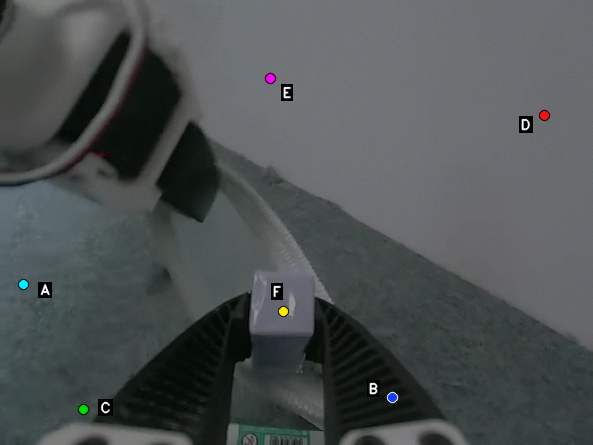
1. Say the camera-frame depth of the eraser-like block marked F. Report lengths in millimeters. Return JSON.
{"value_mm": 114}
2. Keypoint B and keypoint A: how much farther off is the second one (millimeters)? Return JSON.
{"value_mm": 273}
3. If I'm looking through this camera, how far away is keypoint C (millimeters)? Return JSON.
{"value_mm": 278}
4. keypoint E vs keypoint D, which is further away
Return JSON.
{"value": "keypoint E"}
